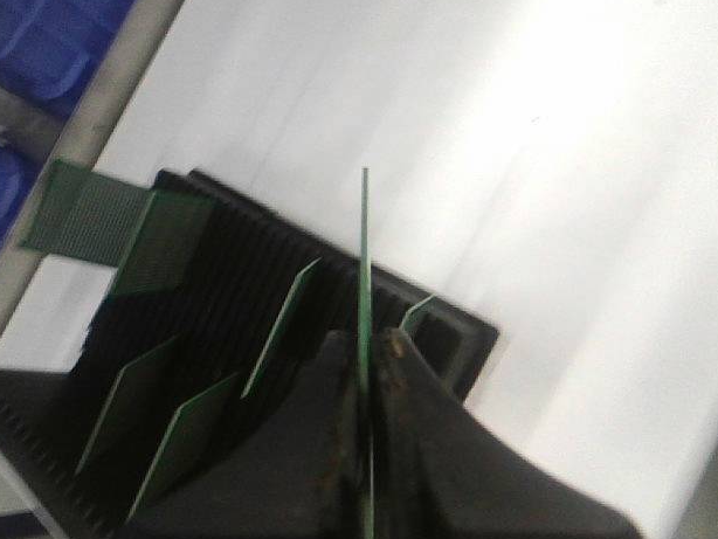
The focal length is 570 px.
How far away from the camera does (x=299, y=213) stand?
39.4cm

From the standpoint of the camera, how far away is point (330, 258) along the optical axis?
337mm

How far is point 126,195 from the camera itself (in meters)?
0.389

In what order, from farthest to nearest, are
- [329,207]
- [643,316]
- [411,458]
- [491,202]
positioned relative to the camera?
[329,207] → [491,202] → [643,316] → [411,458]

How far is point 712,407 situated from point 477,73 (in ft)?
0.734

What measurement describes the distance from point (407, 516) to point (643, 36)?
0.324 metres

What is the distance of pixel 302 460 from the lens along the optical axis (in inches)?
2.87

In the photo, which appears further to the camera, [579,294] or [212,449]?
[212,449]

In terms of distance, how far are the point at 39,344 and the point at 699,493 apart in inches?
18.41

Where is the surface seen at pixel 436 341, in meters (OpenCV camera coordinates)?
(0.040, 0.037, 0.297)

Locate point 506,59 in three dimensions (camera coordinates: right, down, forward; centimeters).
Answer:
(9.1, -13.0, 34.8)

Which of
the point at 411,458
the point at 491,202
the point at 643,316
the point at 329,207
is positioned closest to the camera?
the point at 411,458

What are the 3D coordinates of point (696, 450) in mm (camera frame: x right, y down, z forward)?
(154, 83, 268)

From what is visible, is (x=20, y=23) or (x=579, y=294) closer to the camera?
(x=579, y=294)

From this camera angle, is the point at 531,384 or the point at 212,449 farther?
the point at 212,449

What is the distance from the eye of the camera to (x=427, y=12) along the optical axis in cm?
38.2

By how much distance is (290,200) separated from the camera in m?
0.400

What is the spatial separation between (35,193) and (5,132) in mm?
76

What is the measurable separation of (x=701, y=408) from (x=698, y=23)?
20.0cm

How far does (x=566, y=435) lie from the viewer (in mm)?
293

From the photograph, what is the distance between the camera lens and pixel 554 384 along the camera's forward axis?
300 millimetres

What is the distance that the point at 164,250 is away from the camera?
13.72 inches
